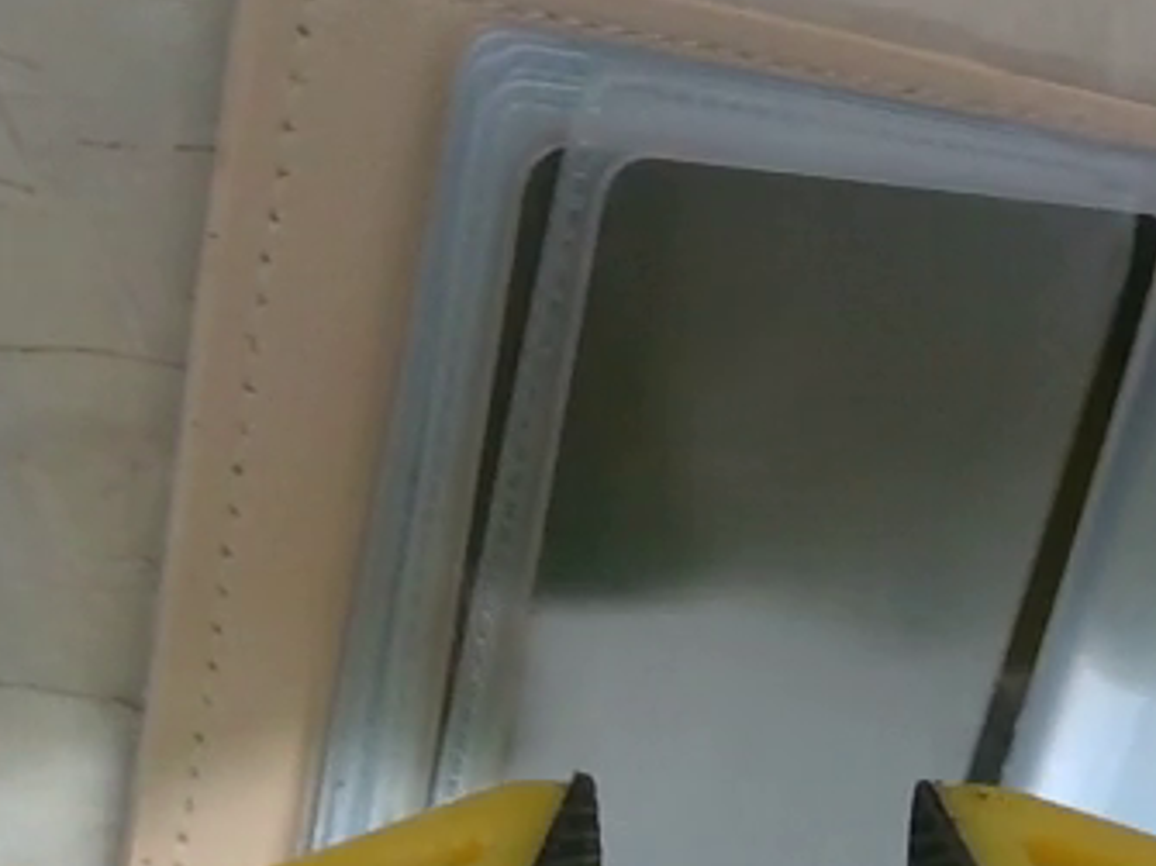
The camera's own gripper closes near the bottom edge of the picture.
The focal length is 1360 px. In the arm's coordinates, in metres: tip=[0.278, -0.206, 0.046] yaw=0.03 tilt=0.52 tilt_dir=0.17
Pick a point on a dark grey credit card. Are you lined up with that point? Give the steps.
Dark grey credit card: pixel (802, 512)
Spot straight below the gripper: (630, 698)
Offset right in the image ≈ 0.015 m
Offset up in the image ≈ 0.014 m
Image right, in the arm's axes = (cos(yaw), sin(yaw)) = (cos(0.03), sin(0.03)) = (1.000, 0.030)
Image up, in the arm's axes = (-sin(yaw), cos(yaw)) = (-0.030, 1.000)
Move = offset right × image right + offset up × image up = 0.015 × (1.000, 0.030) + 0.014 × (-0.030, 1.000) = (0.015, 0.014) m
Target = tip + move = (0.278, -0.206) + (0.015, 0.014) = (0.293, -0.192) m
Distance to move = √(0.015² + 0.014²) = 0.021 m
Lined up (within 0.02 m)? 0.021 ≥ 0.02, so no
